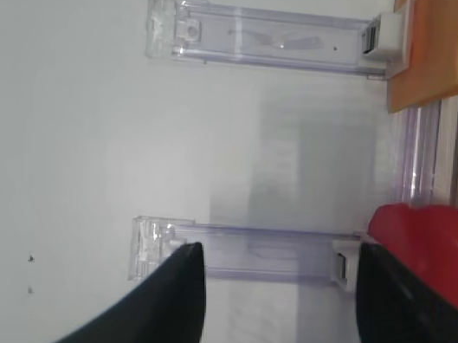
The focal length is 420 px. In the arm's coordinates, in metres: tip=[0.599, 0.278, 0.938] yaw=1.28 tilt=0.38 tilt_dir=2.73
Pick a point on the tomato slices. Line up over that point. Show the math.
Tomato slices: pixel (446, 262)
Spot straight below the gripper: (265, 205)
Offset right in the image ≈ 0.090 m
Offset up in the image ≈ -0.024 m
Image right, in the arm's axes = (cos(yaw), sin(yaw)) = (cos(1.28), sin(1.28)) = (0.287, 0.958)
Image up, in the arm's axes = (-sin(yaw), cos(yaw)) = (-0.958, 0.287)
Move = offset right · image right + offset up · image up = 0.090 · (0.287, 0.958) + (-0.024) · (-0.958, 0.287) = (0.049, 0.079) m
New position = tip + move = (0.599, 0.278) + (0.049, 0.079) = (0.648, 0.357) m
Distance to move = √(0.049² + 0.079²) = 0.093 m
Lined up before moving (within 0.02 m)? 0.093 ≥ 0.02, so no
